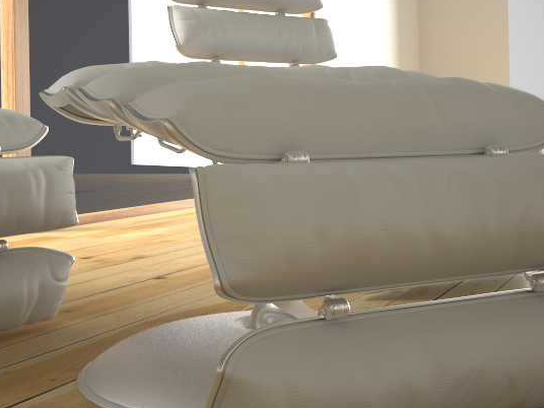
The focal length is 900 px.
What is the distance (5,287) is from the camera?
1436 millimetres

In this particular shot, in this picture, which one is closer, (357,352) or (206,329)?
(357,352)

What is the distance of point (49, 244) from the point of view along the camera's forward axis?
2.88 m

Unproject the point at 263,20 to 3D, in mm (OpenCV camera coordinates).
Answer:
(-23, -491, 2386)

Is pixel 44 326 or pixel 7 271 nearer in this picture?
pixel 7 271

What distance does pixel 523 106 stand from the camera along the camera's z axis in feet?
3.70

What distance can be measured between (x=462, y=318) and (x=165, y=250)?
5.85 ft

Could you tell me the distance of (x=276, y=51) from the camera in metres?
2.42

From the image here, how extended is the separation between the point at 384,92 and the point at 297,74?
0.55ft

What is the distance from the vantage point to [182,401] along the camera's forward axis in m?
1.07

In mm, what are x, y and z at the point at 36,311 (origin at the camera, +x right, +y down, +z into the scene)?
(-395, 179, 1508)

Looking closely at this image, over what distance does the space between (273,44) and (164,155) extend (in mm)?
1827

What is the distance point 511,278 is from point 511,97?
100 cm

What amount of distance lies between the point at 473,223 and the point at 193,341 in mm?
447

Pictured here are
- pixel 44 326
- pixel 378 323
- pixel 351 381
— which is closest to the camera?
pixel 351 381

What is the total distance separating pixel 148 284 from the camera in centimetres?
204

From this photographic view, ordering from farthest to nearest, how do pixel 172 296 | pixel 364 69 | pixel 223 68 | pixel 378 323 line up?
pixel 172 296 → pixel 364 69 → pixel 223 68 → pixel 378 323

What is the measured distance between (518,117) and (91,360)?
69 centimetres

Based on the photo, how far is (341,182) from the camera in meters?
0.86

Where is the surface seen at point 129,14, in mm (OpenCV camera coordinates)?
(-621, -823, 3846)

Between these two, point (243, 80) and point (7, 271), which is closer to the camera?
point (243, 80)

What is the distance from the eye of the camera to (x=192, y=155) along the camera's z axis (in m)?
4.38

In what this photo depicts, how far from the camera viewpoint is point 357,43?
243 inches
